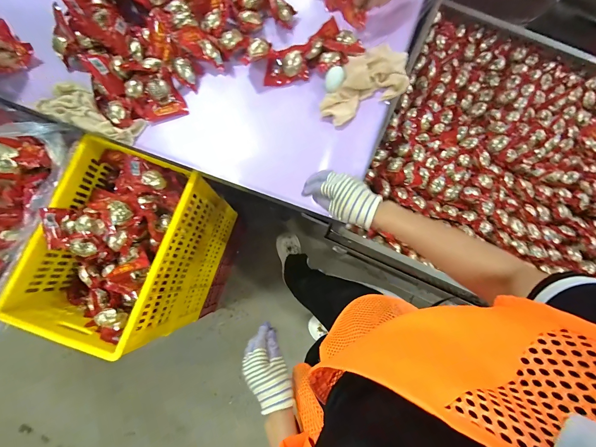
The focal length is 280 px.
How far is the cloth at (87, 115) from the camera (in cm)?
64.0
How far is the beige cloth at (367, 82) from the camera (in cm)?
65.5
